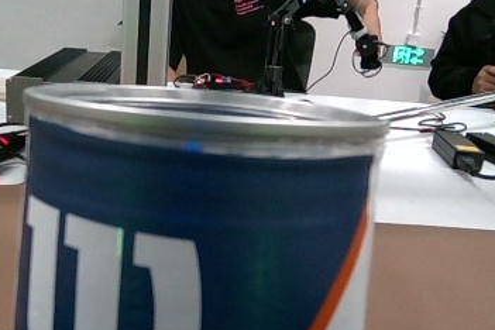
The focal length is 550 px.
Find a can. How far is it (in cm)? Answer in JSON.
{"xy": [199, 222], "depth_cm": 8.4}
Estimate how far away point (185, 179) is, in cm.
8.4
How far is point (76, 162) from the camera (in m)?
0.089
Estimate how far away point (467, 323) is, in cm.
41.6
